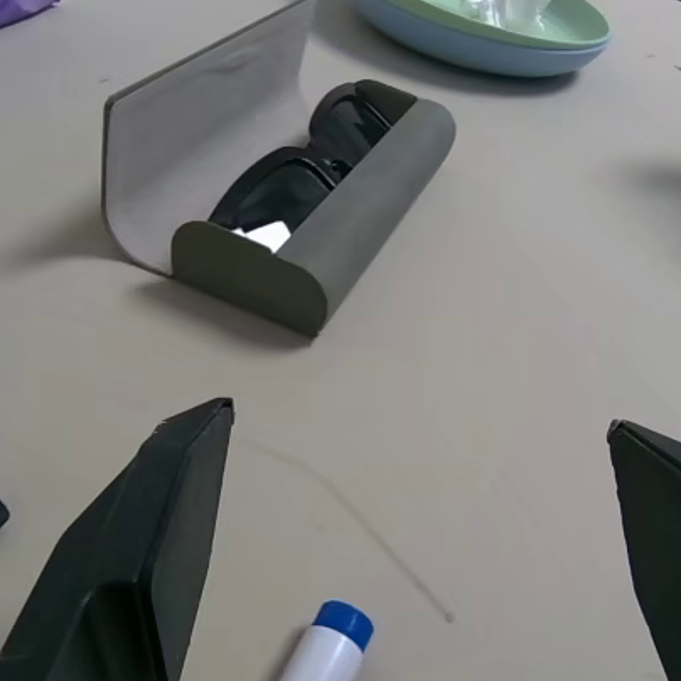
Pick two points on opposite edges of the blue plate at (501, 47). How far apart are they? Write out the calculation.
True span ~ 14.5 cm
Opposite edges: (364, 17), (583, 65)
Apparent span = sqrt((583 - 364)**2 + (65 - 17)**2) = 224 px
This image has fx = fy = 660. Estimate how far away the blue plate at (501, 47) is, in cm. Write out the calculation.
Depth = focal length * true span / apparent span = 660 * 14.5 / 224 = 42.7 cm
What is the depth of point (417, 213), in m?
0.296
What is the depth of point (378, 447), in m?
0.203
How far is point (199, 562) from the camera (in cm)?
10.5
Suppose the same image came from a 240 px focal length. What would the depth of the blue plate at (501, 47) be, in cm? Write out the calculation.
Depth = focal length * true span / apparent span = 240 * 14.5 / 224 = 15.5 cm
